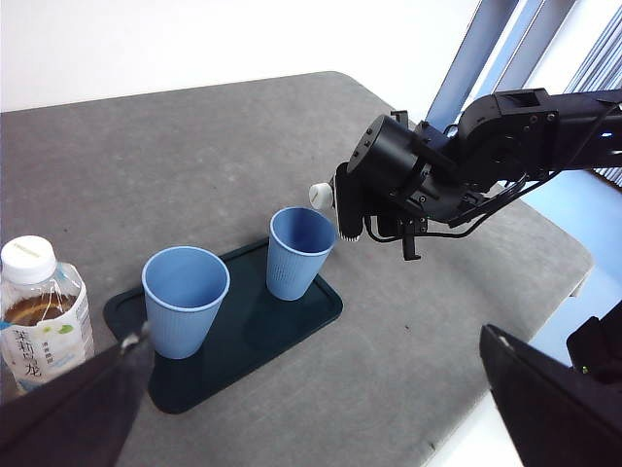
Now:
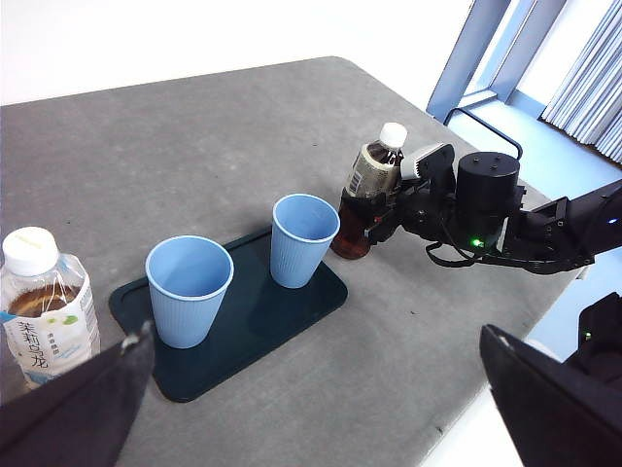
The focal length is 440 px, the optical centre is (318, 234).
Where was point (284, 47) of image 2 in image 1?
[284, 61]
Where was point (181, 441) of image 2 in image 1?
[172, 453]
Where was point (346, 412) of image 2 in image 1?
[339, 426]
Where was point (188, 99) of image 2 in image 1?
[188, 110]
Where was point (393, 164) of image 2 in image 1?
moved
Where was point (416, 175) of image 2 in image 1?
moved
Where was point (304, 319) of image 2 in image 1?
[299, 332]
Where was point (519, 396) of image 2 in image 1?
on the gripper
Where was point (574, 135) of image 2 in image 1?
hidden
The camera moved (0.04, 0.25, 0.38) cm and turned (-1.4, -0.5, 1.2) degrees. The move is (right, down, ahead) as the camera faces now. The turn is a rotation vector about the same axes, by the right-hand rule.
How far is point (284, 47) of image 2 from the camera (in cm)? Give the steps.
Match in image 1: (284, 61)
Lens distortion: small
Without the rotation = (284, 61) rotated by (1.4, 0.5, -1.2) degrees = (284, 49)
Disparity in y = 49 - 47 = 2 px, too small to triangulate
Depth by eye ≈ 105.9 cm
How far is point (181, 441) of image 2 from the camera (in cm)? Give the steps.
Match in image 1: (172, 453)
Lens distortion: small
Without the rotation = (172, 453) rotated by (1.4, 0.5, -1.2) degrees = (182, 442)
Disparity in x = 182 - 181 = 1 px, too small to triangulate
Depth by eye ≈ 43.3 cm
